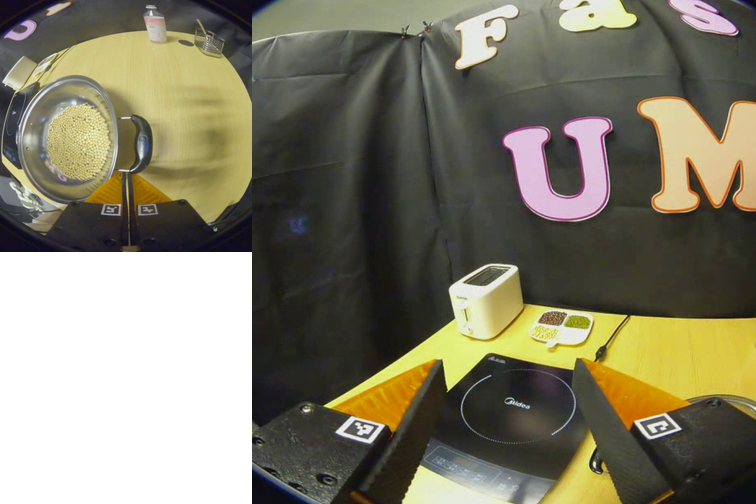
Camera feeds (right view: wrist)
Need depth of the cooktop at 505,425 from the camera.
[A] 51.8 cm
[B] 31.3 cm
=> B
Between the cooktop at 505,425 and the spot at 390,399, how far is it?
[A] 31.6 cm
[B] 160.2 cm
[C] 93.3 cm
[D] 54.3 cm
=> A
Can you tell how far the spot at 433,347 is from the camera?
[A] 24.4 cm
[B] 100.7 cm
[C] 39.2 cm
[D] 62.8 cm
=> D
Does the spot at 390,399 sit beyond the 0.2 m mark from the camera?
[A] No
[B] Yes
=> A
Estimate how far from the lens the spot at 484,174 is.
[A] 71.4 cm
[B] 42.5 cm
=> A
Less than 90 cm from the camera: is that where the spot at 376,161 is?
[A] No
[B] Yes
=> B
